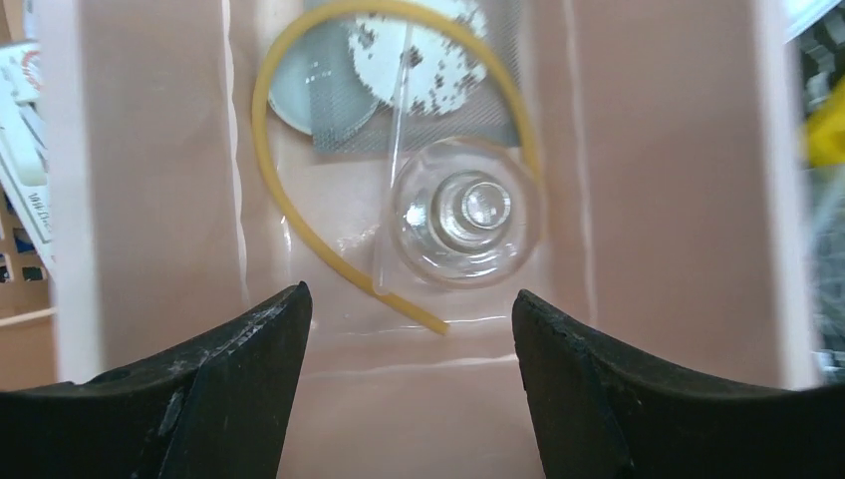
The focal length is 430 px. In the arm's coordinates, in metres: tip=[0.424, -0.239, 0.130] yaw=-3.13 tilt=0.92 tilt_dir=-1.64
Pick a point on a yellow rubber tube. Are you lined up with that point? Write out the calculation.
Yellow rubber tube: at (482, 54)
Going straight down, the gripper lands at: (393, 283)
Error right in the image ≈ 0.051 m
Error up in the image ≈ 0.133 m
Image right, in the arm's axes = (cos(yaw), sin(yaw)) = (cos(-3.13), sin(-3.13)) = (-1.000, -0.012)
Image up, in the arm's axes = (-sin(yaw), cos(yaw)) = (0.012, -1.000)
Move = error right * image right + error up * image up = 0.051 * (-1.000, -0.012) + 0.133 * (0.012, -1.000) = (-0.049, -0.134) m
Target = tip + move = (0.424, -0.239) + (-0.049, -0.134) = (0.375, -0.373) m
Length of the move = sqrt((-0.049)^2 + (-0.134)^2) = 0.143 m
Lined up (within 0.02 m)? 0.143 >= 0.02, so no
